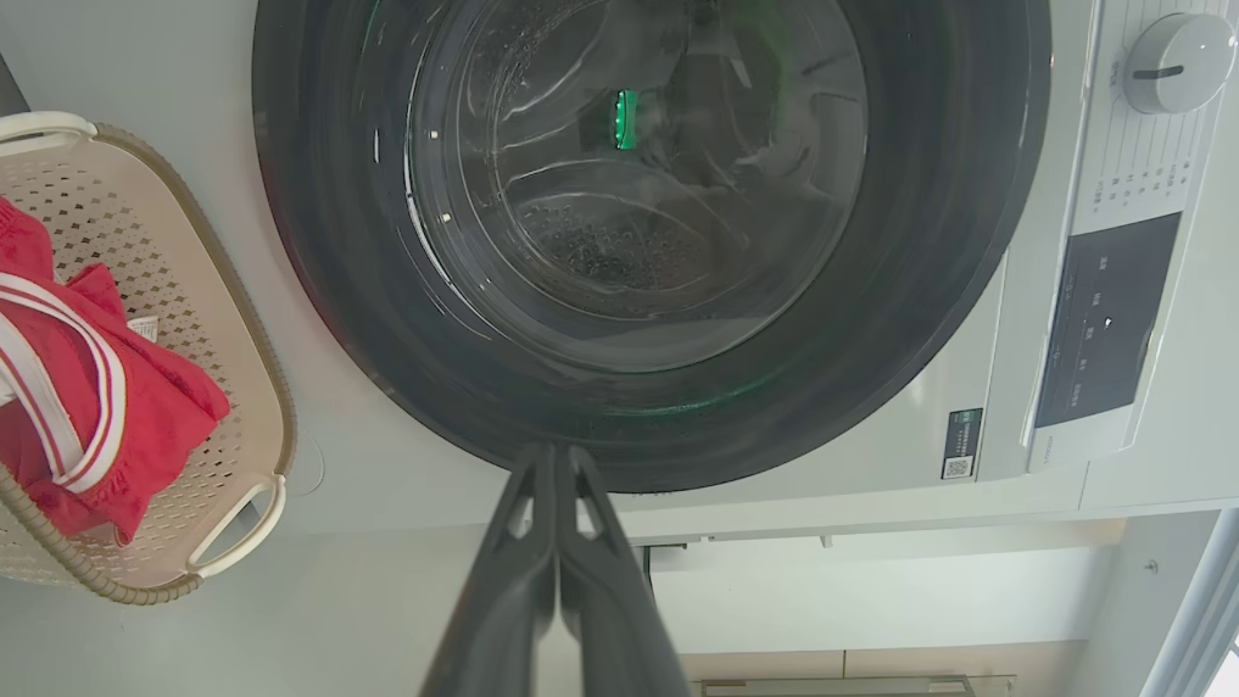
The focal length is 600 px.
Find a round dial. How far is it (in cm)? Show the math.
Location: (1177, 45)
Edges: (1179, 12), (1179, 113)
Apparent span = 113 - 12 = 101 px
Physical span ~ 5.9 cm
Distance from the camera = focal length * physical span / apparent span = 600 * 5.9 / 101 = 35.0 cm
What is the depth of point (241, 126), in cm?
41.2
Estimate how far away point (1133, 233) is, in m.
0.401
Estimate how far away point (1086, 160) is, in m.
0.377
